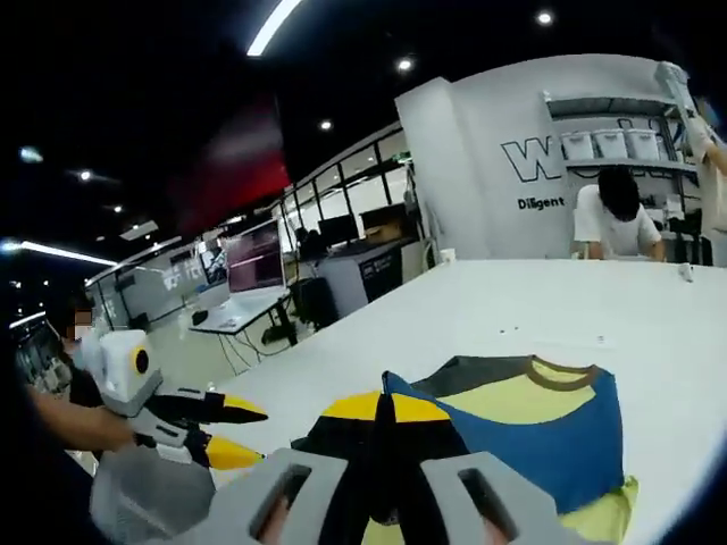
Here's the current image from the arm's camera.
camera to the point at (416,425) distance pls 79 mm.
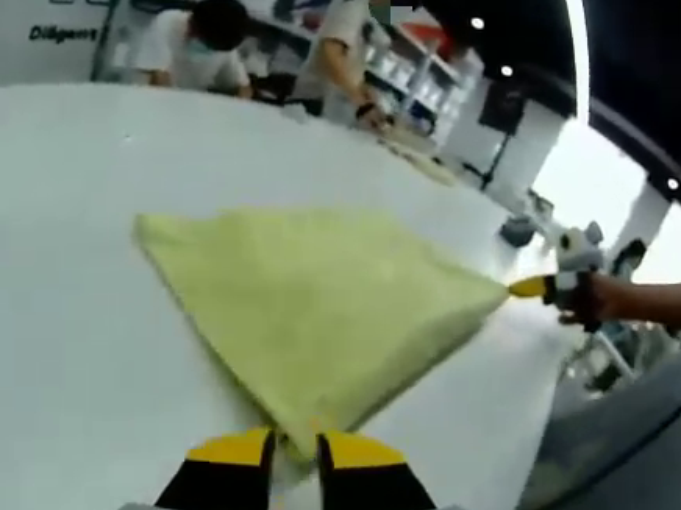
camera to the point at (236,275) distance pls 211 mm.
